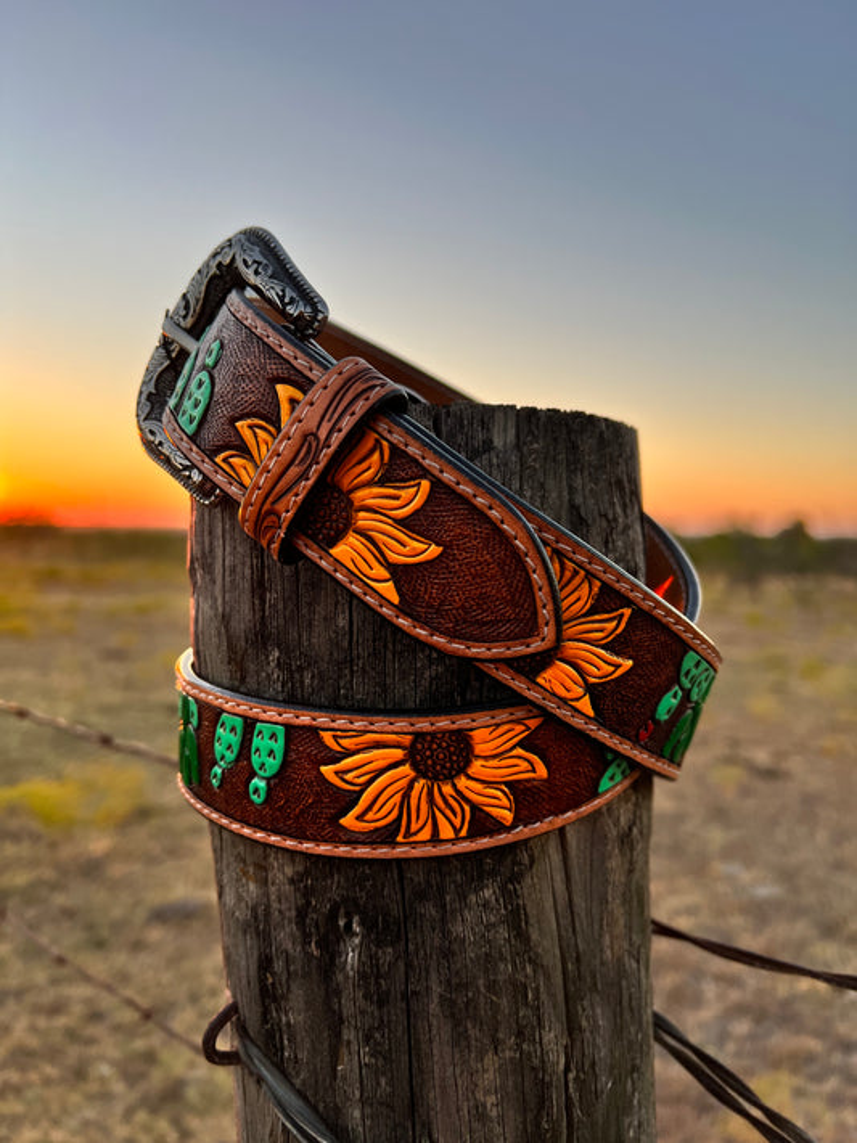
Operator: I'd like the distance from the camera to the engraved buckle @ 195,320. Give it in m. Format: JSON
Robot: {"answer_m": 0.245}
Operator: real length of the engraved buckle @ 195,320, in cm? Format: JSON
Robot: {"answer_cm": 6.4}
